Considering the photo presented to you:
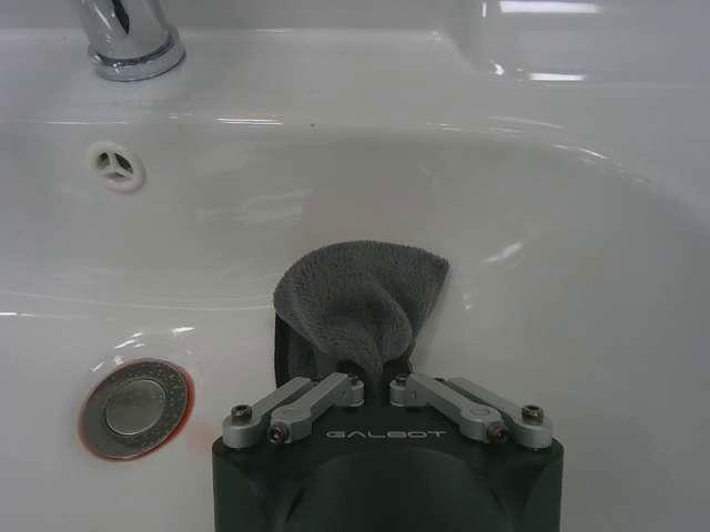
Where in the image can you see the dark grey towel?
(362, 300)

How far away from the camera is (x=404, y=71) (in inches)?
9.31

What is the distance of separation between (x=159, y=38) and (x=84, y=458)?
0.251 metres

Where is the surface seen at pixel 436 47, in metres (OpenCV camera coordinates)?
(0.049, -0.126, 0.247)

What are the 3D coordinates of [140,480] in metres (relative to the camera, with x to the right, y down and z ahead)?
(-0.124, 0.125, 0.254)

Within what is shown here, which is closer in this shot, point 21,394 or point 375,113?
point 375,113

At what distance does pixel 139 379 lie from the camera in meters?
0.287

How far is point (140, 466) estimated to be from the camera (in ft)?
0.846

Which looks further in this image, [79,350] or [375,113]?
[79,350]

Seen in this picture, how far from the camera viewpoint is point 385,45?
24.8 centimetres

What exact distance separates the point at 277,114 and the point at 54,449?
244 millimetres

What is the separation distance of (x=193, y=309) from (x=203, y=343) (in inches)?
0.95

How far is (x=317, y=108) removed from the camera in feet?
0.734

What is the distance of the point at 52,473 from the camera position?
0.258 meters

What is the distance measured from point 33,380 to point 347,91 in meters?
0.275

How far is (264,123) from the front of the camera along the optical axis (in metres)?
0.221

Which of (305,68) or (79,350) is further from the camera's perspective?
(79,350)

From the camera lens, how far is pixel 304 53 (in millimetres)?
248
